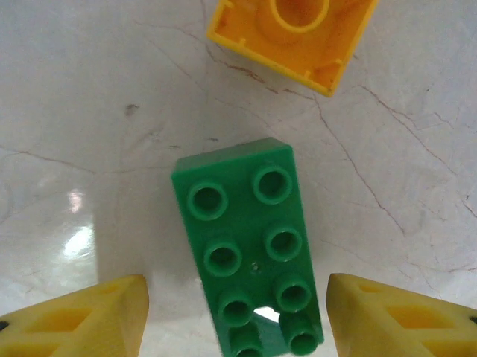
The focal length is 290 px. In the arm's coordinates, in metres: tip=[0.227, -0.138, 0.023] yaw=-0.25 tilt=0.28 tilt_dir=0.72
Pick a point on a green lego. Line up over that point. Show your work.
Green lego: at (246, 245)
Going straight down, the gripper lands at: (236, 289)
Offset right in the picture ≈ 0.001 m
Offset up in the picture ≈ 0.021 m
Picture right, in the arm's axes = (cos(yaw), sin(yaw)) = (cos(-0.25), sin(-0.25)) = (0.969, -0.247)
Picture up, in the arm's axes = (-sin(yaw), cos(yaw)) = (0.247, 0.969)
Move = offset right × picture right + offset up × picture up = 0.001 × (0.969, -0.247) + 0.021 × (0.247, 0.969) = (0.006, 0.020) m
New position = tip + move = (0.227, -0.138) + (0.006, 0.020) = (0.233, -0.118) m
Length of the move = √(0.006² + 0.020²) = 0.021 m
Lined up before the move (within 0.02 m)? 0.021 ≥ 0.02, so no
